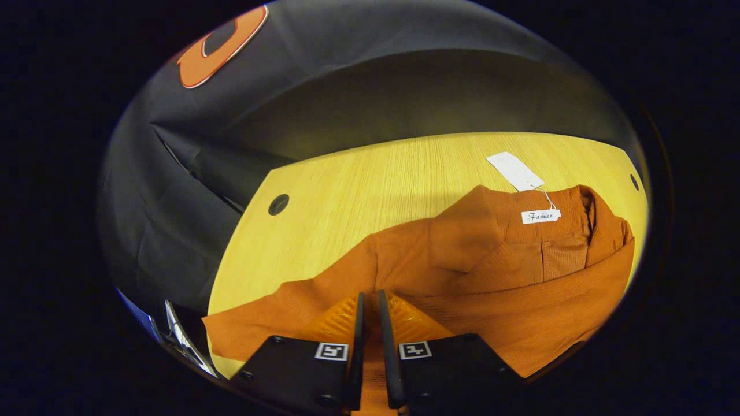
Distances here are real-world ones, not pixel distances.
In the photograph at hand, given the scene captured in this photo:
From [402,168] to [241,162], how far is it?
40.5 centimetres

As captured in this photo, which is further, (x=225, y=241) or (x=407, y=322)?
(x=225, y=241)

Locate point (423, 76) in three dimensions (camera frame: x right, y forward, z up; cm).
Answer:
(7.3, 18.2, 21.4)

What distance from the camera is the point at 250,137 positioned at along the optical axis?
30.0 cm

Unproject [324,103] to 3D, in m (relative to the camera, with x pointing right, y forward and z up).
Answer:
(-0.074, 0.243, 0.198)

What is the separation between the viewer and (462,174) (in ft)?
0.725

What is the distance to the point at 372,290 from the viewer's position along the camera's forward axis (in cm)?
16.6

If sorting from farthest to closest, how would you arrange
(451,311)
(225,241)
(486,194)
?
1. (225,241)
2. (486,194)
3. (451,311)

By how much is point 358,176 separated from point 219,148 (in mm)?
375

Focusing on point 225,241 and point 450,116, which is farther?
point 225,241

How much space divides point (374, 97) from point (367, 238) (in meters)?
0.230

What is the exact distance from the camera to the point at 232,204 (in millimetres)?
519

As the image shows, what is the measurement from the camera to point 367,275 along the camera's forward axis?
178 millimetres

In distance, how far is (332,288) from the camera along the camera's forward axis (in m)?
0.183

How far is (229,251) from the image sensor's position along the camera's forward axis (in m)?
0.319

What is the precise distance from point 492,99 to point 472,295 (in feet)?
0.987

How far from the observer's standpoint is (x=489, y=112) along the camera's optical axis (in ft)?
0.689

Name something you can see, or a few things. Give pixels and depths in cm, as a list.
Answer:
- orange garment [491,277]: 12.9 cm
